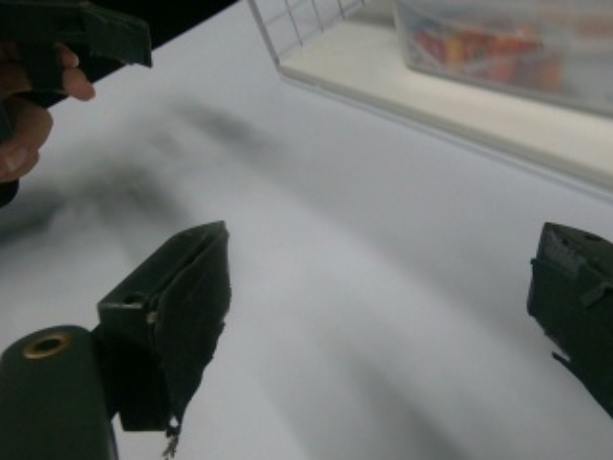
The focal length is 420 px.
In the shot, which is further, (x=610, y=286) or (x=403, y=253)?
(x=403, y=253)

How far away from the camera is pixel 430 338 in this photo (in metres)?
0.162

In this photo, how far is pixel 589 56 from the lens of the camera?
17.9 centimetres

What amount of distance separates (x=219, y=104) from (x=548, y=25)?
0.833ft

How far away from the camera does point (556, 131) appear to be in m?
0.197

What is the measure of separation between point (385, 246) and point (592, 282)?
12.8cm

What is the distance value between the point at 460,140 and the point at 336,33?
17.6 centimetres

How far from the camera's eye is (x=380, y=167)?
0.240 m

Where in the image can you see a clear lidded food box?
(583, 52)

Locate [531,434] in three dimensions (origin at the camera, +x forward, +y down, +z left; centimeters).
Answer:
(12.9, 6.6, -7.3)

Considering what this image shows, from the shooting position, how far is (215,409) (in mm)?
173

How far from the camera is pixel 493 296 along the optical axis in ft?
0.541

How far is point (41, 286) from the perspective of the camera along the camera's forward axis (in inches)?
10.44

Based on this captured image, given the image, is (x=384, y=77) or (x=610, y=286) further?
(x=384, y=77)

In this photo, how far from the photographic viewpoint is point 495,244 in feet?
0.591

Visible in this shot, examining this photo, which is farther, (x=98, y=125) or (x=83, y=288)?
(x=98, y=125)

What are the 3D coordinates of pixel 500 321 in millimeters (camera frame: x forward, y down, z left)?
(157, 36, -76)

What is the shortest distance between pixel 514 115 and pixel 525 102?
1.2 cm
